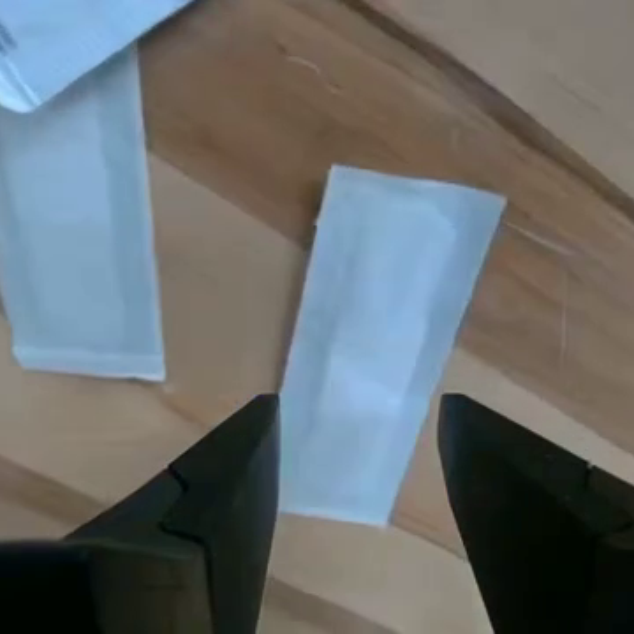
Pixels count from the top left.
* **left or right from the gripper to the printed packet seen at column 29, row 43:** left
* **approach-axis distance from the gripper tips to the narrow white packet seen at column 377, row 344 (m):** 0.033
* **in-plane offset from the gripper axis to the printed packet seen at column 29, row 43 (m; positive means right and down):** -0.061, -0.066
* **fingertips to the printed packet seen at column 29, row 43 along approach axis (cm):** 1.6
